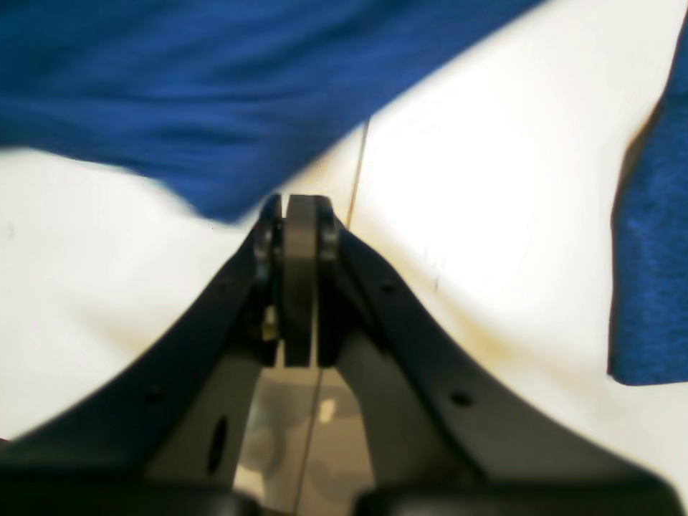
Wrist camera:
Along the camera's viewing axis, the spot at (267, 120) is 14.7 cm out.
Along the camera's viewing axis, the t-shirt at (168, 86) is 14.2 cm out.
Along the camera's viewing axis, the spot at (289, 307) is 9.1 cm out.
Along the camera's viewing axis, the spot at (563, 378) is 16.1 cm out.
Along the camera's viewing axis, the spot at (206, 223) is 15.1 cm out.
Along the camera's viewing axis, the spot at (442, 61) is 14.1 cm out.
